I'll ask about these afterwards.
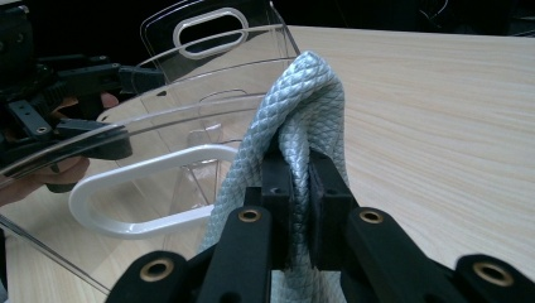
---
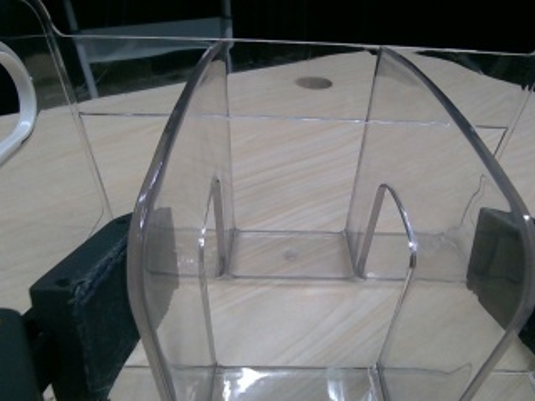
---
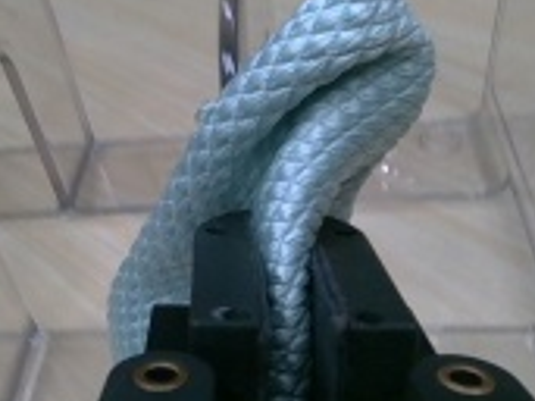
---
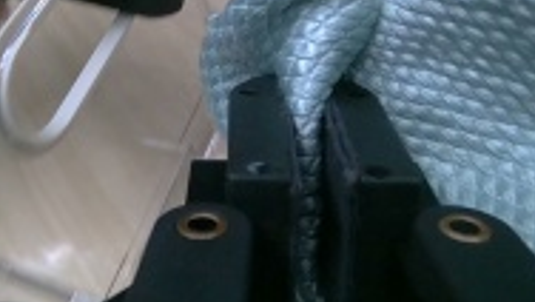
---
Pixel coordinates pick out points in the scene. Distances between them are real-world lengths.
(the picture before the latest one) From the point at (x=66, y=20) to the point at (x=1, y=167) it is 12.1 centimetres.
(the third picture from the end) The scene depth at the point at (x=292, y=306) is 20.6 centimetres.
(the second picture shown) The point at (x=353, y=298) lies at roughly 21.0 centimetres from the camera.
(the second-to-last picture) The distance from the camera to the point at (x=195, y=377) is 6.5 centimetres.
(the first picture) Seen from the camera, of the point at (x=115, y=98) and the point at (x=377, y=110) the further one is the point at (x=377, y=110).
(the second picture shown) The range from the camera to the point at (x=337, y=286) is 21.7 centimetres.
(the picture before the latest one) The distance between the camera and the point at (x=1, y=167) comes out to 28.4 centimetres.
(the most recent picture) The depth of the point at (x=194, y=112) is 30.0 centimetres.
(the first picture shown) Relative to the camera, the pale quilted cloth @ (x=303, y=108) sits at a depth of 9.4 centimetres.
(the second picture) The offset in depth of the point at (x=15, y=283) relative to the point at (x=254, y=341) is 3.2 centimetres.
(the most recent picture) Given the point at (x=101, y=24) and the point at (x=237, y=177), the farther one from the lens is the point at (x=101, y=24).
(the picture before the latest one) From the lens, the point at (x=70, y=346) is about 21.6 centimetres away.
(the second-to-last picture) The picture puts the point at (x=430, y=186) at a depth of 25.5 centimetres.
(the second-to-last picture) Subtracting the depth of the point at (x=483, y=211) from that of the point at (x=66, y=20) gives 12.6 centimetres.
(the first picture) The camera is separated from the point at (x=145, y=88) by 24.9 centimetres.
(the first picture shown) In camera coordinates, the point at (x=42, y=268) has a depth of 25.8 centimetres.
